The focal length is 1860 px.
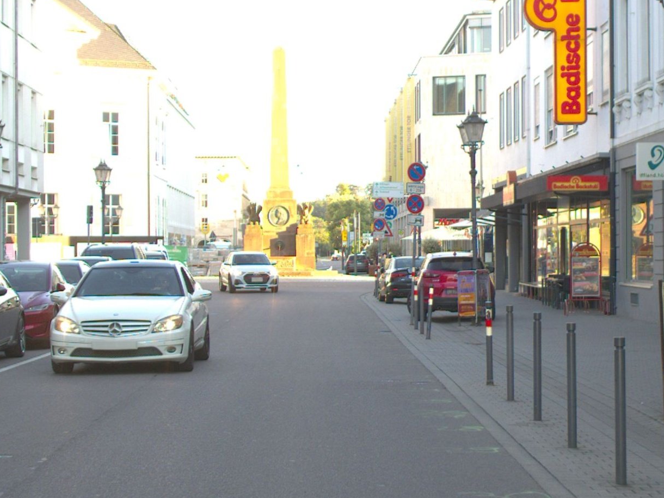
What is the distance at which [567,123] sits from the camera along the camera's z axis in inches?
2206

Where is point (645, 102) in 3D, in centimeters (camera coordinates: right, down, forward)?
(683, -317, 4062)

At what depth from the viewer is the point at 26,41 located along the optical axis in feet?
208

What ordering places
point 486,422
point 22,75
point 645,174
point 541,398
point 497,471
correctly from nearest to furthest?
point 497,471 → point 486,422 → point 541,398 → point 645,174 → point 22,75

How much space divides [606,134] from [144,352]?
26.0 metres

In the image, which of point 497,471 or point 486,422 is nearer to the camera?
point 497,471

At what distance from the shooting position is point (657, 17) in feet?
129

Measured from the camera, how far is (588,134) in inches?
1969

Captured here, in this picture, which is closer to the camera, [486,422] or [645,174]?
[486,422]

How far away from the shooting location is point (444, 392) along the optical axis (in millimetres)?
19804

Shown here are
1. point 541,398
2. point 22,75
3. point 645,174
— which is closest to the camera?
point 541,398

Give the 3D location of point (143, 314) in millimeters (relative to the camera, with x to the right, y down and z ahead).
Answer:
(-2315, 808, 22991)

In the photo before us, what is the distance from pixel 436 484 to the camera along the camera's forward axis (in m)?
12.0

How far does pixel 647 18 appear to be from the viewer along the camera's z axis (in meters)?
40.5

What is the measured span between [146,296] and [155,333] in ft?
3.24

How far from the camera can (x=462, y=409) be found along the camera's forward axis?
1790 cm

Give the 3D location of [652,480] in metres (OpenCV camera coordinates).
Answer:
(2.15, 1.54, 12.48)

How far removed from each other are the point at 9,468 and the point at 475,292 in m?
28.4

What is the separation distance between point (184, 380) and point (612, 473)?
8.90 meters

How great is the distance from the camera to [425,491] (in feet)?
38.7

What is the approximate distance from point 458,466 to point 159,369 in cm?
1033

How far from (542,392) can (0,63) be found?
41.0 m

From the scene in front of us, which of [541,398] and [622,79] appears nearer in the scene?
[541,398]
